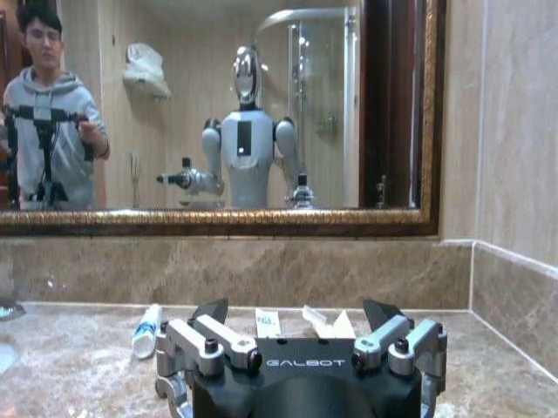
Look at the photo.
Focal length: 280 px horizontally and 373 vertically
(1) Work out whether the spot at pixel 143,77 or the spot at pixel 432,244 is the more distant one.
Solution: The spot at pixel 143,77
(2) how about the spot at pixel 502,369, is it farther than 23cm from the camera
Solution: Yes
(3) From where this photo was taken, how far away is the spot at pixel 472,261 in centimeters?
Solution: Roughly 64cm
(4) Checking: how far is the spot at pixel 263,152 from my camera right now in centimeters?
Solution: Roughly 140cm
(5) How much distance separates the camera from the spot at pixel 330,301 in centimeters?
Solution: Roughly 67cm
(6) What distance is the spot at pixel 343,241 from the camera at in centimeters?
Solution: Roughly 66cm
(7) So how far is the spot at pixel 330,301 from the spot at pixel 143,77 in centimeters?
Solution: Roughly 209cm
